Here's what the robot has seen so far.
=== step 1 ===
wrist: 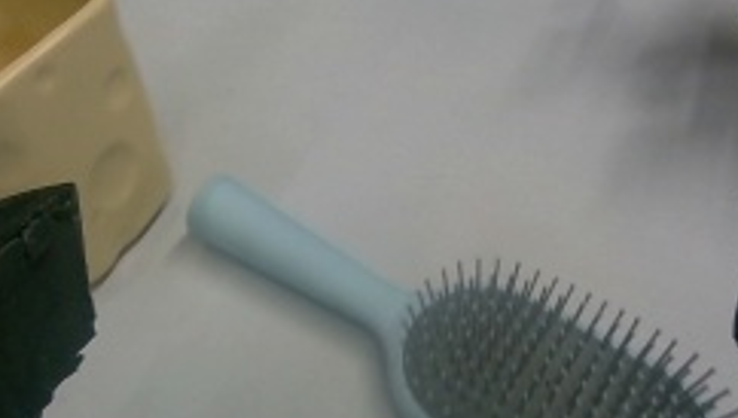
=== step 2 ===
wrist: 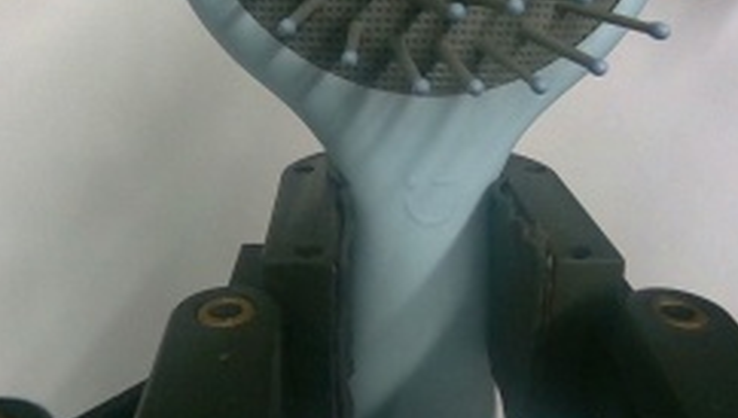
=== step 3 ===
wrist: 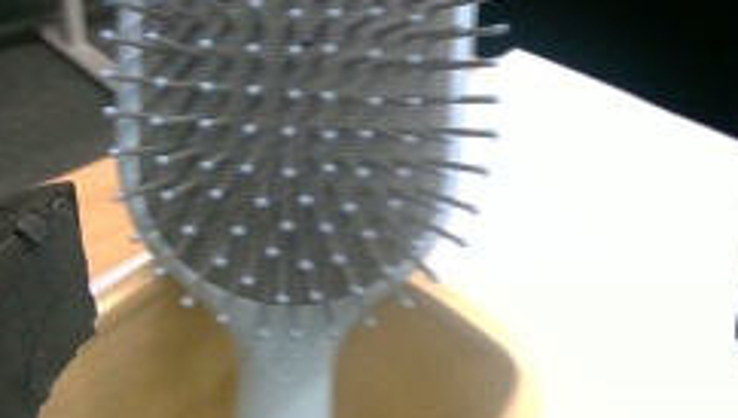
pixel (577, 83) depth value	0.48m
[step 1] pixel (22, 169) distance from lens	0.22m
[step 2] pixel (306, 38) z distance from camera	0.08m
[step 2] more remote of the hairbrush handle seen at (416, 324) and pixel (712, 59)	pixel (712, 59)
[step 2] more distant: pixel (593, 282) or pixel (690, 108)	pixel (690, 108)
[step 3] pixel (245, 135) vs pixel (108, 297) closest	pixel (245, 135)
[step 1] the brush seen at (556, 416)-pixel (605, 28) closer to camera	the brush seen at (556, 416)
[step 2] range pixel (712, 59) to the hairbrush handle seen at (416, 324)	0.23m
